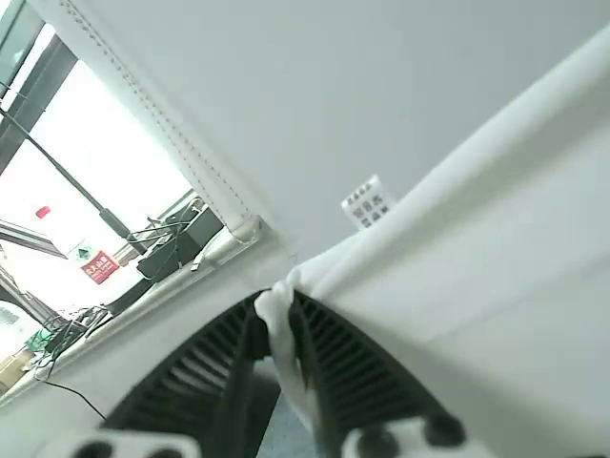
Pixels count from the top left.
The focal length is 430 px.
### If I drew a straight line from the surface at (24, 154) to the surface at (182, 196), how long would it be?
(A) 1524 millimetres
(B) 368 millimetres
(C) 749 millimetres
B

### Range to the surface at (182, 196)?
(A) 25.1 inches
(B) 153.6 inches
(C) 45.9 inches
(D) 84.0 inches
C

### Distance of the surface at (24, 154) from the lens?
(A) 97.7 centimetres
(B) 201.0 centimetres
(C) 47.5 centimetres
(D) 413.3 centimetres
A

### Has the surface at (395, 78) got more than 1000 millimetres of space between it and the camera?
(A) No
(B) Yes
A

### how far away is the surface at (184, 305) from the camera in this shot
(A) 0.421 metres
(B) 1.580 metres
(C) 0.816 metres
C

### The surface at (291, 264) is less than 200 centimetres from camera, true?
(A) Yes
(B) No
A

